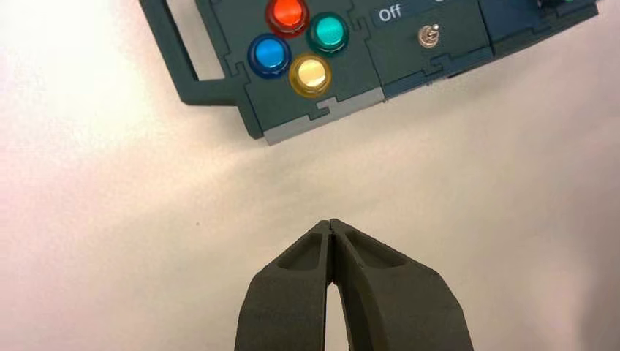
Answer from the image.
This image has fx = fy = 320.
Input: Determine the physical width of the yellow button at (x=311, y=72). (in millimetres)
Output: 32mm
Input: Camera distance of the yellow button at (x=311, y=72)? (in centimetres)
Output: 24.0cm
